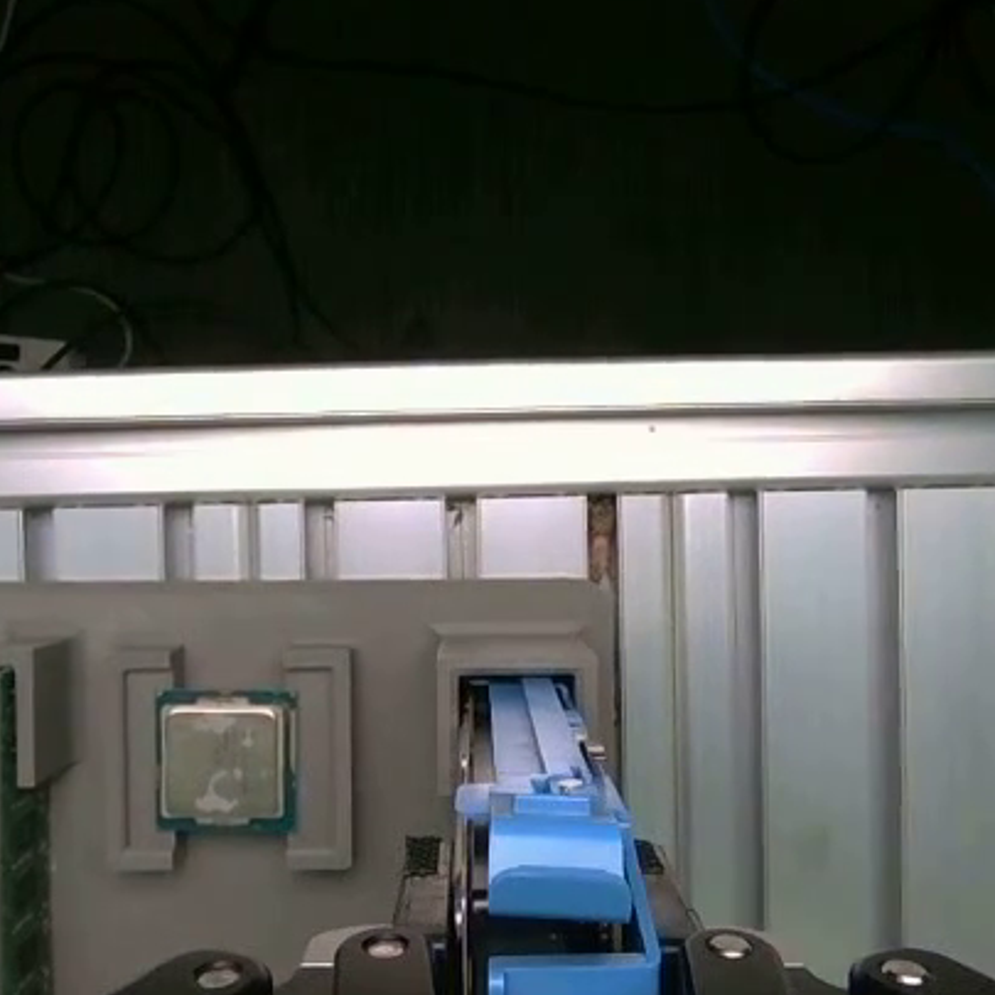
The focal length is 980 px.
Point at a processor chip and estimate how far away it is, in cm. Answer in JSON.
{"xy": [224, 775], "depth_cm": 25.4}
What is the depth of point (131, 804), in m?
0.26
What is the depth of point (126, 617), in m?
0.26
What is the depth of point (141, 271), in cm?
108.7
